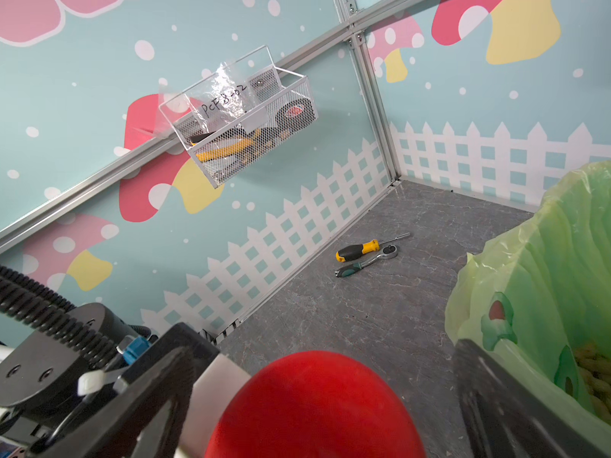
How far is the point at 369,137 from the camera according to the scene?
2.544 feet

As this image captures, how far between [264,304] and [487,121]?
64.8cm

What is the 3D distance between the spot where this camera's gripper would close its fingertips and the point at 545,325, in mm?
199

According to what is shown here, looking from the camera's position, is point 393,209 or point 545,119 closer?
point 545,119

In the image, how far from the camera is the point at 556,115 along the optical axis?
0.415 metres

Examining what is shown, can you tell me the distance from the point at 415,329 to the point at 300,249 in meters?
0.412

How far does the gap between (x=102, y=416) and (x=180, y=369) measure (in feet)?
0.080

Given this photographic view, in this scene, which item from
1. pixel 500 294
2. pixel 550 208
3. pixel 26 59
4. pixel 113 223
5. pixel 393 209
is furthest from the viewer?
pixel 393 209

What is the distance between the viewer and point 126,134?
1.679ft

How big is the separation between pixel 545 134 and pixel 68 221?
35.79 inches

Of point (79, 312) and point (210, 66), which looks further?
point (210, 66)

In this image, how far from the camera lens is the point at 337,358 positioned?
0.303 ft

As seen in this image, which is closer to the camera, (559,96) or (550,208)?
(550,208)

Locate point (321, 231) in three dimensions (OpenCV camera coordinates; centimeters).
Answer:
(5.2, 0.6, 80.3)

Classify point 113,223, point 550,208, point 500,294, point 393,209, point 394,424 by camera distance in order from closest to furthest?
point 394,424
point 500,294
point 550,208
point 113,223
point 393,209

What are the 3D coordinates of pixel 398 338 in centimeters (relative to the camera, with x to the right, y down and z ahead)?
(16.5, 18.1, 45.3)

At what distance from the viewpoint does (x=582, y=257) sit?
0.203 meters

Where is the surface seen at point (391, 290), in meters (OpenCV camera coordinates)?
(0.179, 0.118, 0.527)

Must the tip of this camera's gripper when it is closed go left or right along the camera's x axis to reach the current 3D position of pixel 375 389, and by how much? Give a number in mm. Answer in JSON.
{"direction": "right", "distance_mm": 18}

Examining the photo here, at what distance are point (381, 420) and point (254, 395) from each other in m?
0.043

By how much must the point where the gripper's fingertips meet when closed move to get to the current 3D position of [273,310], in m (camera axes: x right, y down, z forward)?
(-0.083, 0.139, 0.549)

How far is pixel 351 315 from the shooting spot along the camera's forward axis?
53.1 centimetres

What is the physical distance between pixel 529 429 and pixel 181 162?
0.630 metres

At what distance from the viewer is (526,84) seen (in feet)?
1.389

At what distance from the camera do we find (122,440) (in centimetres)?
6.8

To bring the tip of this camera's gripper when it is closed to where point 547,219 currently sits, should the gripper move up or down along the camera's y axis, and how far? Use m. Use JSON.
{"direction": "up", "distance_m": 0.055}

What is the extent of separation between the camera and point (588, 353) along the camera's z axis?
25.8 centimetres
